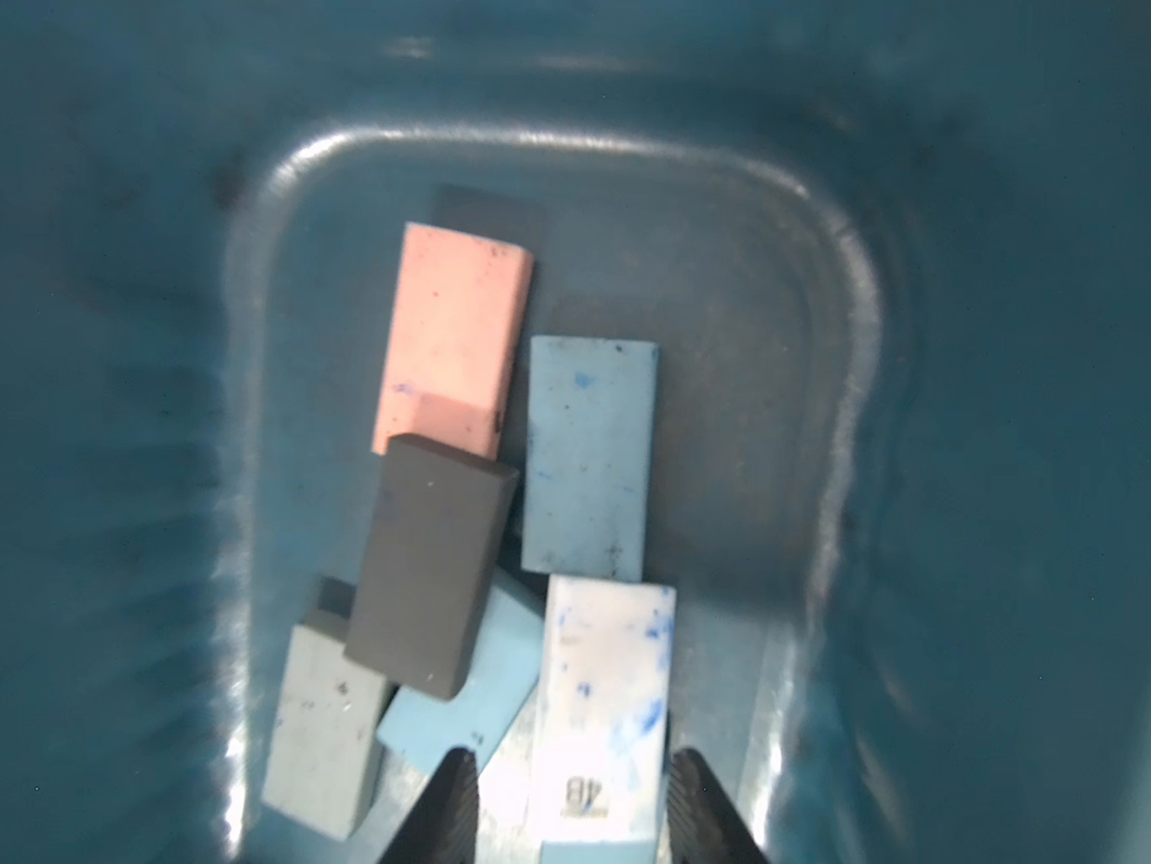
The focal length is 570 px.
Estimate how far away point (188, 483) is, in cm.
12.6
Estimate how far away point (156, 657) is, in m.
0.127
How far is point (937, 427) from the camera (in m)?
0.086
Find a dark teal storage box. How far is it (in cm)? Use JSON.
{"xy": [942, 197], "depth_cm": 7.9}
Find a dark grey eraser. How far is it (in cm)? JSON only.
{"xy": [442, 488], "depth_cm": 10.6}
